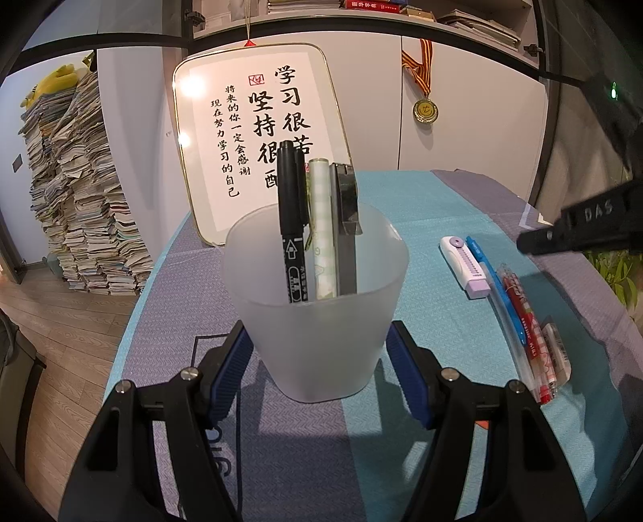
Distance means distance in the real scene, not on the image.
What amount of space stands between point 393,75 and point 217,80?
0.430 meters

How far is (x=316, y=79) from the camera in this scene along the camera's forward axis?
24.5 cm

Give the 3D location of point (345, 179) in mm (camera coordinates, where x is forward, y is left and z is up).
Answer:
(103, -10, 36)

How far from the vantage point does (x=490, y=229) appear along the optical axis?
0.264 meters

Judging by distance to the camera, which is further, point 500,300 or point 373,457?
point 500,300

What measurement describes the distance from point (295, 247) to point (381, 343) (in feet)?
0.191

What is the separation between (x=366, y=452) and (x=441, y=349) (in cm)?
8.8

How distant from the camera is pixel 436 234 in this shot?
0.258 m

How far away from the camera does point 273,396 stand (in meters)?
0.133

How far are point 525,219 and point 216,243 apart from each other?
43.6cm

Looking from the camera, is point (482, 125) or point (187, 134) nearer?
point (187, 134)

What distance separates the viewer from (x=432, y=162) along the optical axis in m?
0.577

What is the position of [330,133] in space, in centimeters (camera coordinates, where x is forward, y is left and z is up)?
(26.7, -0.9, 15.4)

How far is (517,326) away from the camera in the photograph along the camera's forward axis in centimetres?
14.8

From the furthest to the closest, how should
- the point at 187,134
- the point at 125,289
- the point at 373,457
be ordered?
the point at 125,289, the point at 187,134, the point at 373,457

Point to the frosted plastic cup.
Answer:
[318, 305]

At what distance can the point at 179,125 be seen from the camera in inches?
8.14

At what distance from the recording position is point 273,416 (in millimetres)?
122
